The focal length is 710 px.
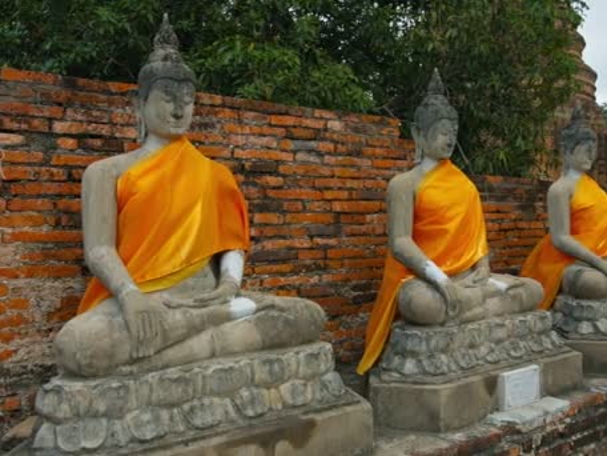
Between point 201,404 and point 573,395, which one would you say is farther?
point 573,395

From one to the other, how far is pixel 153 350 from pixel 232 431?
18.8 inches

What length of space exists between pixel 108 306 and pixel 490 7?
5.56 m

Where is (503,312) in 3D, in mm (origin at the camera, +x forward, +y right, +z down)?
(4427, 1239, 523)

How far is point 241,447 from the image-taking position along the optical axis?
297 cm

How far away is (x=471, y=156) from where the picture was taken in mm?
7701

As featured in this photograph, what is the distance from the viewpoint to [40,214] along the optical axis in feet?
12.6

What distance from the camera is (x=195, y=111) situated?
455cm

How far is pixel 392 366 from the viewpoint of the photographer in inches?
159

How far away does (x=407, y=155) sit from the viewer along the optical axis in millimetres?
5839

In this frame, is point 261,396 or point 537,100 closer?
point 261,396

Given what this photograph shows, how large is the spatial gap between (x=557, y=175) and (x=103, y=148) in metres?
8.18

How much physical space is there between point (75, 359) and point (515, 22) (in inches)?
236

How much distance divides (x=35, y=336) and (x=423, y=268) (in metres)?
2.18

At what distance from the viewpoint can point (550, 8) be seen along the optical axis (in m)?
7.52

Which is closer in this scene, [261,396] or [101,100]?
[261,396]

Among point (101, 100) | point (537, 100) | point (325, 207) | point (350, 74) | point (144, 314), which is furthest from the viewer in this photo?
point (537, 100)

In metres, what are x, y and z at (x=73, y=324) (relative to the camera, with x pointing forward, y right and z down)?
(2.88, -0.93, 0.39)

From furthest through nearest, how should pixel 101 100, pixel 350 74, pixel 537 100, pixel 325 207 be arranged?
pixel 537 100
pixel 350 74
pixel 325 207
pixel 101 100

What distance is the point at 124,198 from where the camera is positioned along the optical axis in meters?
3.21

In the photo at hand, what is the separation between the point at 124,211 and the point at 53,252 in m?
0.91

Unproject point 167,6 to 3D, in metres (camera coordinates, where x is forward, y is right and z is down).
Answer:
(6.83, -1.31, -2.12)

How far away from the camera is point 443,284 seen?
159 inches
